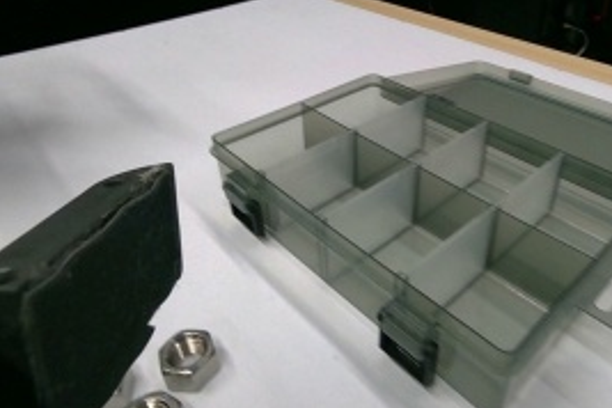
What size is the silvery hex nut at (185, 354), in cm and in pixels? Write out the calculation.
Actual size ≈ 2.4 cm
Endpoints: (177, 333), (199, 388)
Size in pixels = √((199 - 177)² + (388 - 333)²) = 59 px
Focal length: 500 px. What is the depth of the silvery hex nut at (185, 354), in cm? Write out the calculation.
Distance = focal length × actual size / size in pixels = 500 × 2.4 / 59 = 20.3 cm
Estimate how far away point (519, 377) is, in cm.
17.2
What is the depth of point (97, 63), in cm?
49.0
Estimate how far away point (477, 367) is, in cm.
17.3
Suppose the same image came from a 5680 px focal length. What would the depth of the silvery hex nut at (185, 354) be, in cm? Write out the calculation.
Distance = focal length × actual size / size in pixels = 5680 × 2.4 / 59 = 231.1 cm
